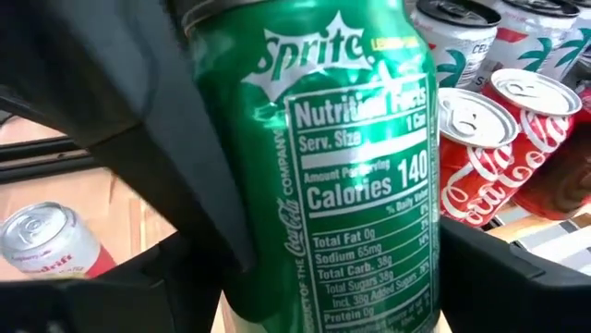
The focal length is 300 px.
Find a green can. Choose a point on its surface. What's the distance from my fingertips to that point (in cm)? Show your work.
Where the fingertips would meet: pixel (330, 217), depth: about 10.9 cm
Green can: pixel (315, 69), depth: about 5.6 cm
Ahead = object depth - fingertip depth = 5.6 - 10.9 = -5.3 cm
Right of the fingertips: about -0.8 cm
Down from the fingertips: about -3.7 cm
Straight-line distance = sqrt(ahead^2 + right^2 + down^2) = sqrt((-5.3)^2 + (-0.8)^2 + (-3.7)^2) = 6.5 cm
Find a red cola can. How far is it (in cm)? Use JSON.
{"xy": [476, 123], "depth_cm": 16.9}
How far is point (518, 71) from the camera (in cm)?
21.6
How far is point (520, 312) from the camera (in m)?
0.060
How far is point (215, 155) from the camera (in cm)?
5.9
